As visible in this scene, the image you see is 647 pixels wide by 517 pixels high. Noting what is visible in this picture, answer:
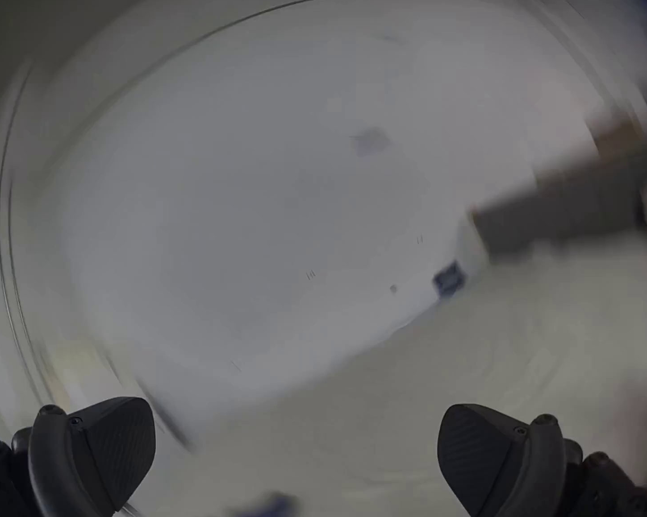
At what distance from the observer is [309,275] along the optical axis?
1.29 meters

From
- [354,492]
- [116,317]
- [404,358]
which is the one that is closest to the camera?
[354,492]

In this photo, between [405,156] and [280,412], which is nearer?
[280,412]

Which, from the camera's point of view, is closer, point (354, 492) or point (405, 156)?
point (354, 492)

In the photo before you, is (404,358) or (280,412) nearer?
(404,358)

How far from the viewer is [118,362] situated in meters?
1.22

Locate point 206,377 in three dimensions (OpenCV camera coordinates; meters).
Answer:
(-0.656, 0.668, 1.223)

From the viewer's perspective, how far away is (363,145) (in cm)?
137.6

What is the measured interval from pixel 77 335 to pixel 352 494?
209.9 cm

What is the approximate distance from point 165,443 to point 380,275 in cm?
155.0

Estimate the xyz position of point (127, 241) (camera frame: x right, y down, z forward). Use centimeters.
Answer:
(-124.1, -14.4, 130.0)

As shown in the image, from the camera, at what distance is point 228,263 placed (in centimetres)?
129.4

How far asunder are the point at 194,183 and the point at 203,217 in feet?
0.77

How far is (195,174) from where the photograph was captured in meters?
1.34

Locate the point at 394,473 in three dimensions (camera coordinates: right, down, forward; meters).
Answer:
(0.149, 0.402, 0.354)

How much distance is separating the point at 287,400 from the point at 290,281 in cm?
59.5

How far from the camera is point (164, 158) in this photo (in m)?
1.35

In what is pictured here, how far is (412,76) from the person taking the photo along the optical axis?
4.749ft

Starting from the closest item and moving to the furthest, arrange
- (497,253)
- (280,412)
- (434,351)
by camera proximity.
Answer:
(434,351)
(280,412)
(497,253)

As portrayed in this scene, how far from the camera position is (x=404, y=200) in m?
1.35

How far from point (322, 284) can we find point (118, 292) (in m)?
1.31

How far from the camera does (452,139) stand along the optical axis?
4.601 feet

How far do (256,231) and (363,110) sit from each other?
0.99 meters
